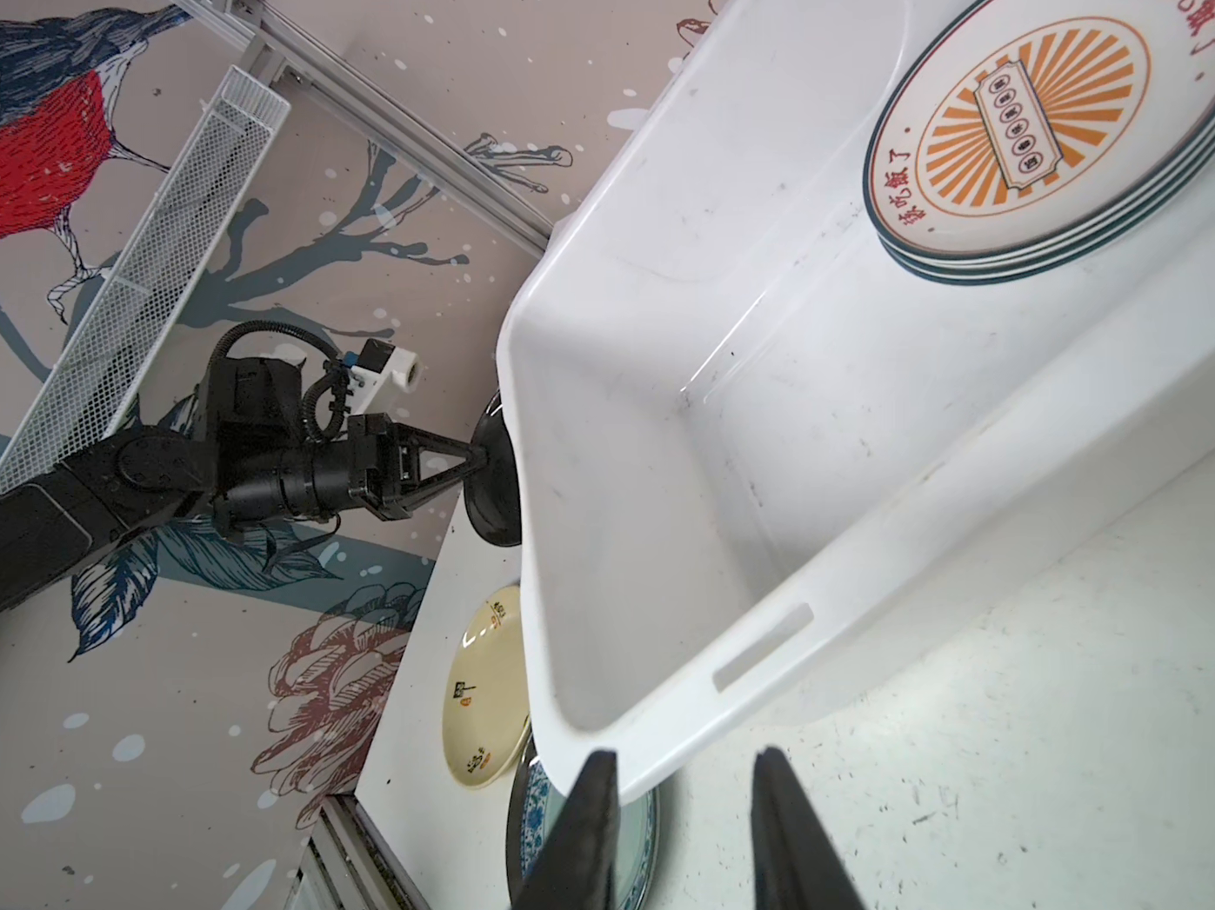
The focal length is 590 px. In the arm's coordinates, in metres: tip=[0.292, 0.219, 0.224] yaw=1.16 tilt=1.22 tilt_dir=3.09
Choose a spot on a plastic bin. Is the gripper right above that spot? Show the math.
Plastic bin: at (665, 470)
Spot straight below the gripper: (1069, 827)
Error right in the image ~ -0.175 m
Error up in the image ~ 0.205 m
Image right, in the arm's axes = (cos(yaw), sin(yaw)) = (cos(1.16), sin(1.16)) = (0.399, 0.917)
Image up, in the arm's axes = (-sin(yaw), cos(yaw)) = (-0.917, 0.399)
Move = error right * image right + error up * image up = -0.175 * (0.399, 0.917) + 0.205 * (-0.917, 0.399) = (-0.258, -0.079) m
New position = tip + move = (0.292, 0.219) + (-0.258, -0.079) = (0.034, 0.140) m
Distance to move = sqrt((-0.258)**2 + (-0.079)**2) = 0.270 m
Lined up (within 0.02 m)? 0.270 >= 0.02, so no
